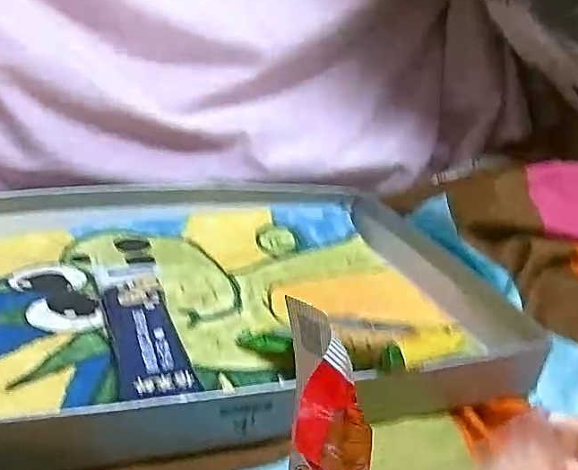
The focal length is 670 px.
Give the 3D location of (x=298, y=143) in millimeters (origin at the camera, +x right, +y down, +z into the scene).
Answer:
(8, -80, 585)

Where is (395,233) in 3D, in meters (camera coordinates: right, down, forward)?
(0.080, -0.002, 0.502)

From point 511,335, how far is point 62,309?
0.268 m

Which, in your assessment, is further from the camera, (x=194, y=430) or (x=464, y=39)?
(x=464, y=39)

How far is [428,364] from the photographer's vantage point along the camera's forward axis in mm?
309

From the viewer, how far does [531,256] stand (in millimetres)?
458

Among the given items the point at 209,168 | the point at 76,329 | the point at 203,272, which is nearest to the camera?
the point at 76,329

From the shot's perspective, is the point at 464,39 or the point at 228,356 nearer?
the point at 228,356

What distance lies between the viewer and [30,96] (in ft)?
1.559

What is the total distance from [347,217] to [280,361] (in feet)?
0.697

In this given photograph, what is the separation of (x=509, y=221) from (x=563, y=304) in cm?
7.5

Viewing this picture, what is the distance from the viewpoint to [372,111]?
65.0cm

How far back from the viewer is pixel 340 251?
0.506 meters

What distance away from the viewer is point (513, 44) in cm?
63.3

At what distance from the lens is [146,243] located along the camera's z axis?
0.469 m

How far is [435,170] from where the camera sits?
65.7 centimetres

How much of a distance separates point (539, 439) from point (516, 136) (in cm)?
43.7

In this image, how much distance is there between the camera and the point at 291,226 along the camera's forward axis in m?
0.522

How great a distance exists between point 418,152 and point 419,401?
1.232ft

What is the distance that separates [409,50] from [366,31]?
0.210 feet

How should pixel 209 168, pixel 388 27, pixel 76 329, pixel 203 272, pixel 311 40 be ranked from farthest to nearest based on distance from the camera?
pixel 388 27 → pixel 311 40 → pixel 209 168 → pixel 203 272 → pixel 76 329

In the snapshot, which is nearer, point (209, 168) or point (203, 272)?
point (203, 272)

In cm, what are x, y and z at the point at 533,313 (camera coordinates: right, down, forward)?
(17.0, 5.0, 44.3)
